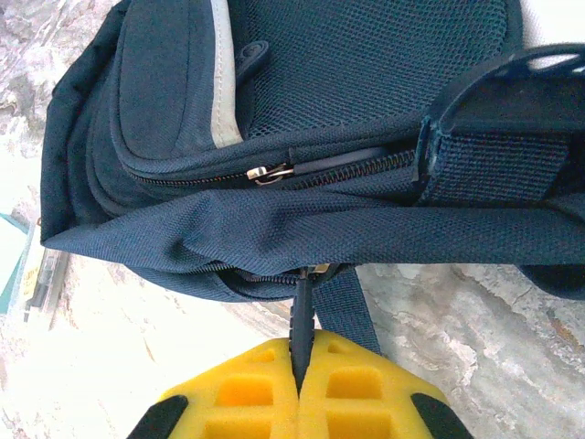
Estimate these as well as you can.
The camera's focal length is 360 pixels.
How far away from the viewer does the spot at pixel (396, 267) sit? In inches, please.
Roughly 7.2 inches.
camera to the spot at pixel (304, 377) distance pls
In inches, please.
Roughly 2.8 inches.
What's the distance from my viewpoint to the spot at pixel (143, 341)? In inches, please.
Roughly 9.8 inches.
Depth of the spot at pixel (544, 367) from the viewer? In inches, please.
Roughly 5.7 inches.
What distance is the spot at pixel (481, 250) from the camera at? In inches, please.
Roughly 3.2 inches.
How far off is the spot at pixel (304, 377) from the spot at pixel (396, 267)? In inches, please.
Roughly 4.9 inches.
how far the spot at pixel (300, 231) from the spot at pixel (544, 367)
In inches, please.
Roughly 5.1 inches.
